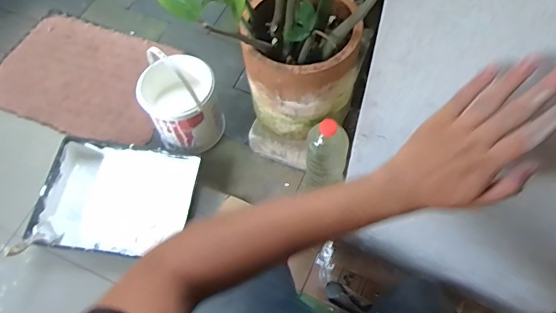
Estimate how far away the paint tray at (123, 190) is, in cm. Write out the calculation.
Edge pixels: (41, 188), (190, 208)
Actual size: about 37.5 cm
Size in pixels = sqrt((190 - 41)^2 + (208 - 188)^2) = 150 px
Focal length: about 420 px
Depth = focal length * actual size / size in pixels = 420 * 37.5 / 150 = 105.0 cm
